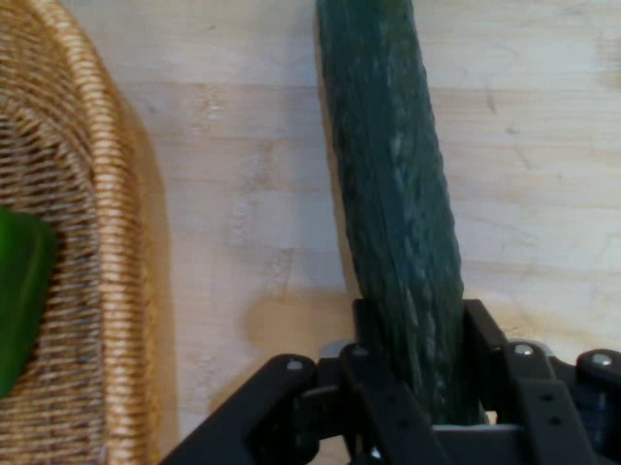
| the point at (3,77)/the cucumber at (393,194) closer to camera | cucumber at (393,194) |
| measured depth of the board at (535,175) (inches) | 9.0 |
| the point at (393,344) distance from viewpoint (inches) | 6.3 |
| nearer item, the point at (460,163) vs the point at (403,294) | point at (403,294) |
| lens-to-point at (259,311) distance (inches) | 9.4 |
